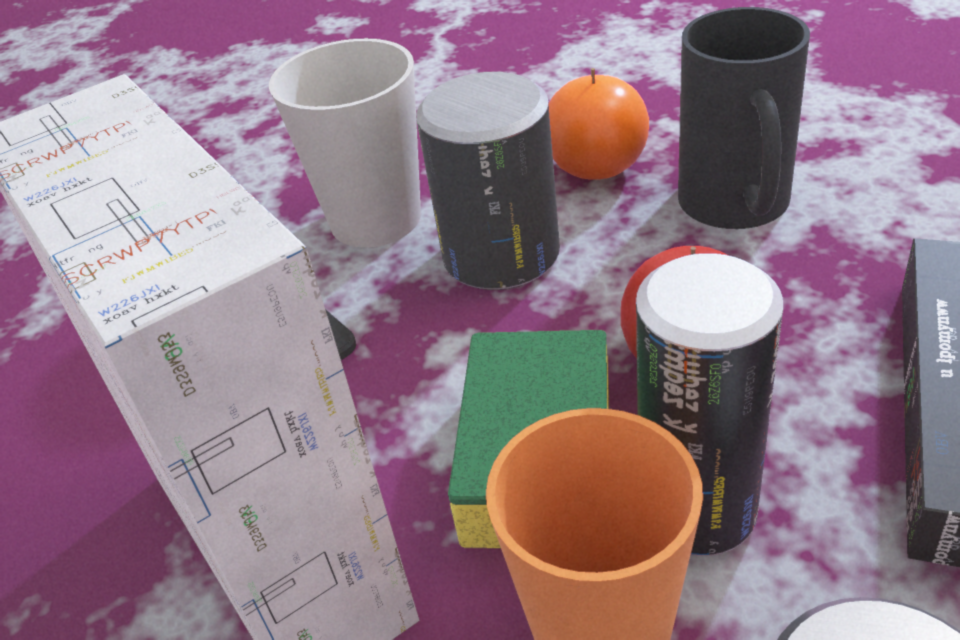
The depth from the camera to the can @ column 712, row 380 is 34.3 cm.
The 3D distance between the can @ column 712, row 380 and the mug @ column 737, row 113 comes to 24.7 cm.
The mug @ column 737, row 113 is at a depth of 53.8 cm.
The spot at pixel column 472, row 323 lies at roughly 55.5 cm from the camera.
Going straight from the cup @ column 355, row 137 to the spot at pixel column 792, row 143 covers 25.9 cm.
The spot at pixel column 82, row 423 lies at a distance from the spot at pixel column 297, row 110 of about 21.4 cm.
